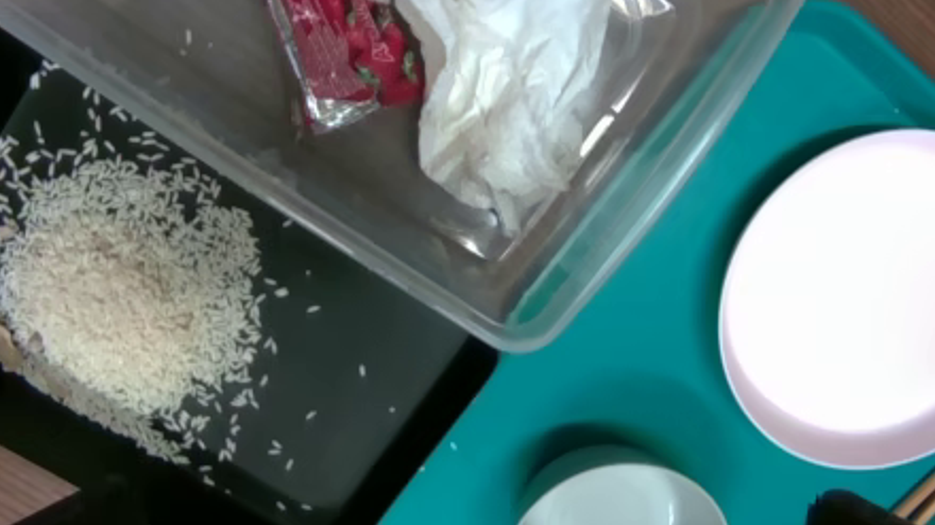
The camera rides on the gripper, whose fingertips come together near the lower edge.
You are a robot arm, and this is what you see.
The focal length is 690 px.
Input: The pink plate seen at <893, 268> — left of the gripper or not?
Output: no
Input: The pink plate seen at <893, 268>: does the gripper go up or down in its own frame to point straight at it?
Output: down
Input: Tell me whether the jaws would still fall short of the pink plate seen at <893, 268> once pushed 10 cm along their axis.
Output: yes
